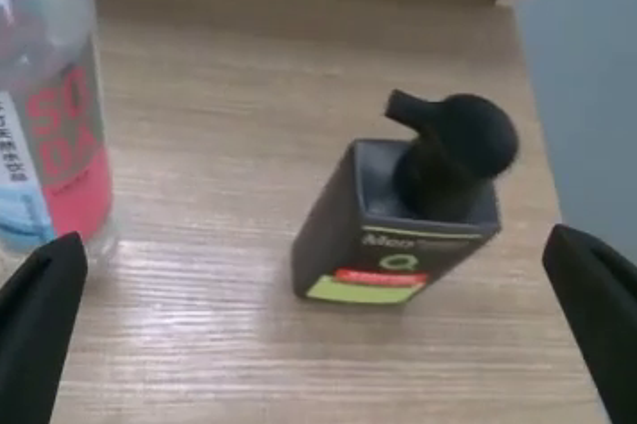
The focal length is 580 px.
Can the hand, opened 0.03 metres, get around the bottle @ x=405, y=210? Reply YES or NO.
NO
